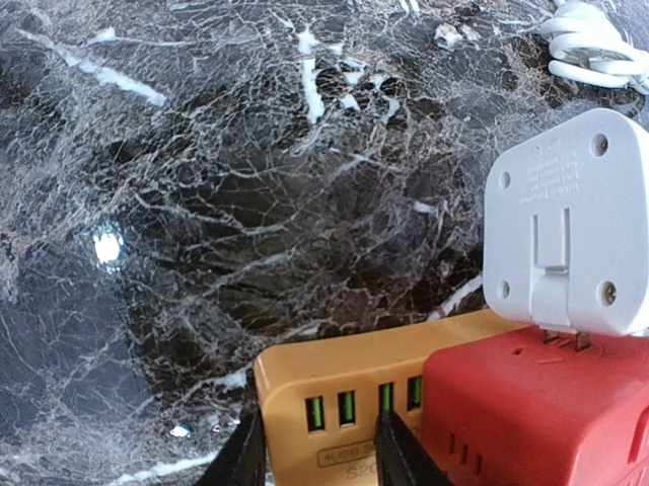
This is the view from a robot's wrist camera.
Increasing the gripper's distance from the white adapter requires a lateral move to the left.
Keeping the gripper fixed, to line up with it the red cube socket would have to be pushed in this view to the left.
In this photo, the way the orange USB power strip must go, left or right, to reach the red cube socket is right.
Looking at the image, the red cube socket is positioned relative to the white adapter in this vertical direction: down.
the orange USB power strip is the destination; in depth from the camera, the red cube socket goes farther
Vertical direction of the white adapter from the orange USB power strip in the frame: up
